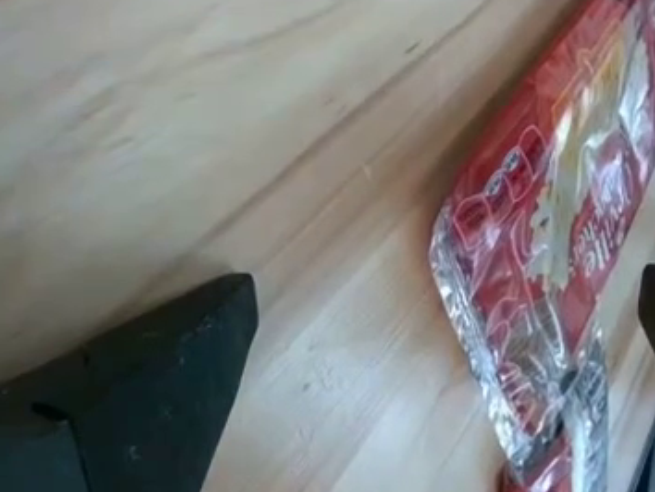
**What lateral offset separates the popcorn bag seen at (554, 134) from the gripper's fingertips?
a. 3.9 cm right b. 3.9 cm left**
a.

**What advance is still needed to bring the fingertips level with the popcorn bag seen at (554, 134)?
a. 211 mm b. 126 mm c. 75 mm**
c.

